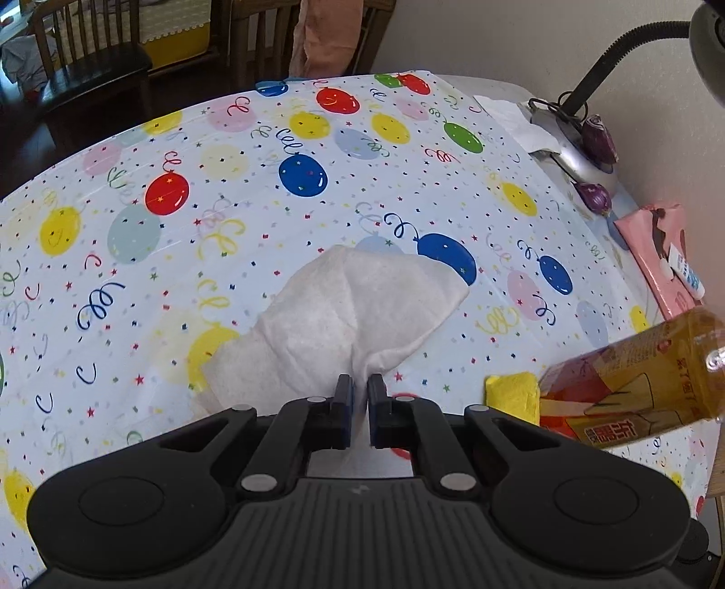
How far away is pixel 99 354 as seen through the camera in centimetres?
15.8

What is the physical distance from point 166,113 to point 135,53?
39.8cm

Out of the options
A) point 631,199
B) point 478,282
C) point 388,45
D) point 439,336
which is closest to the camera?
point 439,336

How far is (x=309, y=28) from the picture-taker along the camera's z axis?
590mm

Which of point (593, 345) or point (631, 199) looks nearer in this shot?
point (593, 345)

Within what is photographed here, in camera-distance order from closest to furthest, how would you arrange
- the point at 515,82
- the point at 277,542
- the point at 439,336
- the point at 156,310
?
the point at 277,542
the point at 156,310
the point at 439,336
the point at 515,82

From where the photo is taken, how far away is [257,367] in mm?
155

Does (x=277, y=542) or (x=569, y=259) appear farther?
(x=569, y=259)

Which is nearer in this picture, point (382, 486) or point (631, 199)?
point (382, 486)

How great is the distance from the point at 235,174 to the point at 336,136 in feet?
0.329

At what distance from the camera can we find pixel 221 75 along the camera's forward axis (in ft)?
4.308

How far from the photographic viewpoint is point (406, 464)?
0.595 feet

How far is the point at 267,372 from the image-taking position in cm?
15.3

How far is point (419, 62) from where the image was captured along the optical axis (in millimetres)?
688

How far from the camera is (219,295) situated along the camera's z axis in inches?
7.65

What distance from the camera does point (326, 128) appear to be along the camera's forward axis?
278mm

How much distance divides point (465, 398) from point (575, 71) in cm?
64.3

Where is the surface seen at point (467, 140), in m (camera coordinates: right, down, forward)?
(0.121, -0.179, 0.332)

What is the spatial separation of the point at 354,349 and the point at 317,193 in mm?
140

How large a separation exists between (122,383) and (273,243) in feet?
0.434

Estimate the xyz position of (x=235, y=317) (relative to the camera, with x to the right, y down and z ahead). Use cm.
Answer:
(-7.3, 1.0, 19.2)

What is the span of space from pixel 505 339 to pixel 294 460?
20.9cm

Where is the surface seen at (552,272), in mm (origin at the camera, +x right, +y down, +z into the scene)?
(182, -27, 281)
